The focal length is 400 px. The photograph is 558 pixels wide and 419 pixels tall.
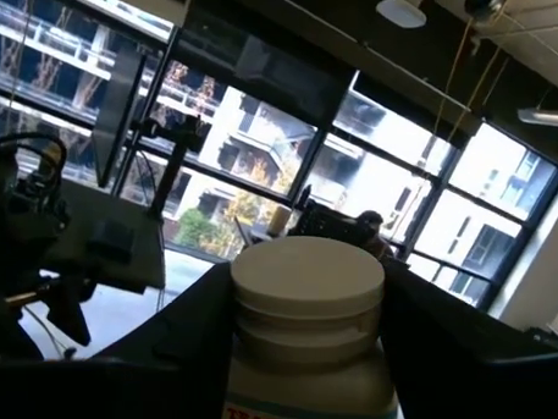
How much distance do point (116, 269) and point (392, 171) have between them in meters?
3.618

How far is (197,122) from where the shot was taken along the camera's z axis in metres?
1.298

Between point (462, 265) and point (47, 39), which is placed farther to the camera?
point (462, 265)

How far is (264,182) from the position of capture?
3908mm

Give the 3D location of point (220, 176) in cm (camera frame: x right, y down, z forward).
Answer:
(-56.6, -31.5, 378.3)

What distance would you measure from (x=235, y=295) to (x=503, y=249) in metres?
5.484

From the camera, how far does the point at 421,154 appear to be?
165.03 inches

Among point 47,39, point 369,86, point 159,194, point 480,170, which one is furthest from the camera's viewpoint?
point 480,170

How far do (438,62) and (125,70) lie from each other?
11.796 feet

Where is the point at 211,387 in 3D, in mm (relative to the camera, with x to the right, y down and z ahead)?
(-13, 35, 77)

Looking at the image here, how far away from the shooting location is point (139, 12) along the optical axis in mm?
3270

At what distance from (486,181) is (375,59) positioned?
77.48 inches

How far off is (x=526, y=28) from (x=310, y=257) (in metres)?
4.312

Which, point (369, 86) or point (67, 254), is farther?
point (369, 86)

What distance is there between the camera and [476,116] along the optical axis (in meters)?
4.139

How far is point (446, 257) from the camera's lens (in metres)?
4.673

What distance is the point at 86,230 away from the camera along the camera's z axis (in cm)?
107.5

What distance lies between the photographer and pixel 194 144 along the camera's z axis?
126.0 cm

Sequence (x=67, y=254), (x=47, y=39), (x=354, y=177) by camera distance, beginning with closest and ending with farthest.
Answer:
(x=67, y=254) < (x=47, y=39) < (x=354, y=177)

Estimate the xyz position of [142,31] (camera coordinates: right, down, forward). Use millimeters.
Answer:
(-1166, -1515, 3309)

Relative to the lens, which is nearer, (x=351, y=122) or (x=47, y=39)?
(x=47, y=39)

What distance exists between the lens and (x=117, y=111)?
0.935 m

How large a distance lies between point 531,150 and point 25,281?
511.7 cm
